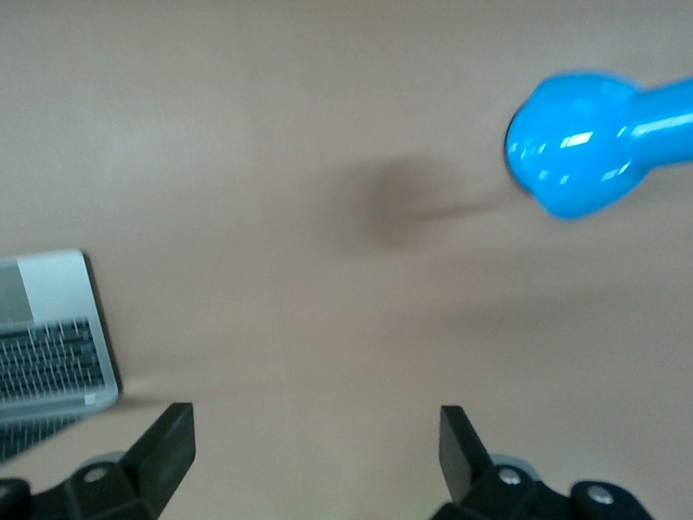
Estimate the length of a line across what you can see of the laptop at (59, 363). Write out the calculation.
True span ≈ 25.4 cm
Endpoints: (59, 251), (59, 430)
Span in the image = 430 − 251 = 179 px
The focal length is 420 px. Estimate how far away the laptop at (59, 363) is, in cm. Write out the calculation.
Distance from the camera = focal length × true span ÷ span in the image = 420 × 25.4 ÷ 179 = 59.6 cm
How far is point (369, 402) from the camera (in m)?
0.61
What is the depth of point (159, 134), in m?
0.53
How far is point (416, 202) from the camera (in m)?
0.56
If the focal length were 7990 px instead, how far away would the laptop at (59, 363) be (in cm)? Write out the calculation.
Distance from the camera = focal length × true span ÷ span in the image = 7990 × 25.4 ÷ 179 = 1133.8 cm
